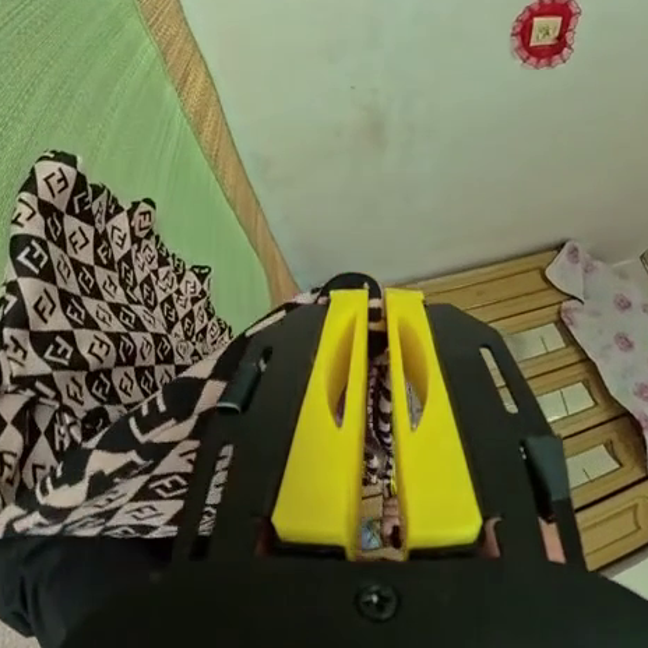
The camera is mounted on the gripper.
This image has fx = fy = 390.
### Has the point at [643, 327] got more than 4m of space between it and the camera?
no

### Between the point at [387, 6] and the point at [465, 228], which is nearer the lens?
In this photo, of the point at [465, 228] and the point at [387, 6], the one closer to the camera is the point at [387, 6].

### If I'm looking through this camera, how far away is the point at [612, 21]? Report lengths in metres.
As far as I can tell, the point at [612, 21] is 0.93m from the camera.

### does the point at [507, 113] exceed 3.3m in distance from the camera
no

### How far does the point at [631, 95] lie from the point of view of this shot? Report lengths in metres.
Measured from the camera, the point at [631, 95] is 1.26m away.

